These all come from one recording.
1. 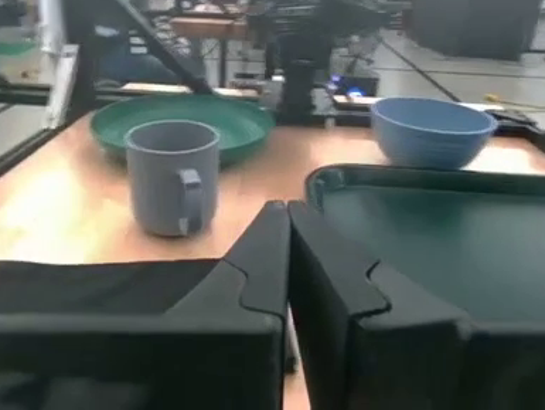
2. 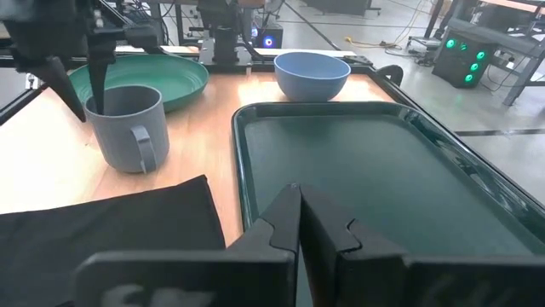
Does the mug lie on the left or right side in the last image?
left

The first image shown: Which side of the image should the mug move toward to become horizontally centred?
right

